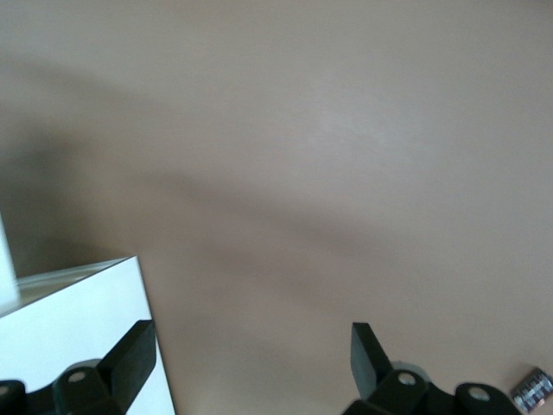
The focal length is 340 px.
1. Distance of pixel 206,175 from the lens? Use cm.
approx. 52.7 cm
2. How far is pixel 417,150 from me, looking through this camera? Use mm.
approx. 478 mm
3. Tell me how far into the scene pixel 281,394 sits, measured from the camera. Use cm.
approx. 56.3 cm
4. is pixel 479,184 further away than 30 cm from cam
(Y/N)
Y
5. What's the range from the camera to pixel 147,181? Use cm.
approx. 54.2 cm
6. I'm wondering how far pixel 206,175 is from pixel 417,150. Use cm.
approx. 31.8 cm
